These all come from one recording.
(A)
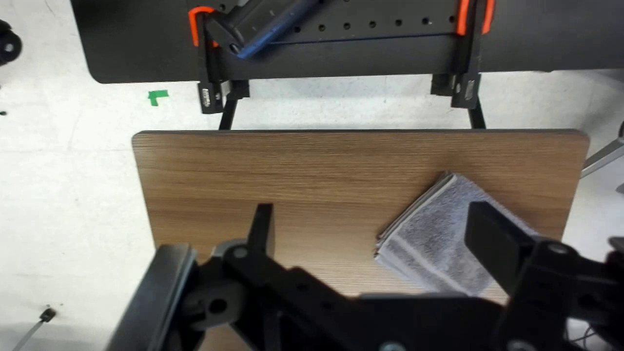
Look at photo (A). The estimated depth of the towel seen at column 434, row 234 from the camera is 54 cm.
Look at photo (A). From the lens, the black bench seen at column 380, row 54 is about 42 cm away.
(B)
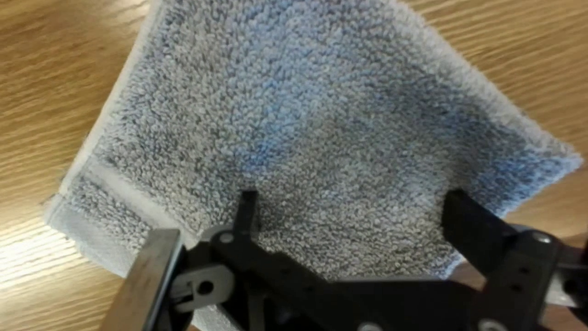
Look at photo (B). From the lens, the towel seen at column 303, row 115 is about 15 cm away.
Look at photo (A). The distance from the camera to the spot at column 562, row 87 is 117 cm.
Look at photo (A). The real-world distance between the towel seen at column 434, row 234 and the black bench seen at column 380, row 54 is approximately 28 cm.
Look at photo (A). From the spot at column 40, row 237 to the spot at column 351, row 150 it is 207 cm.
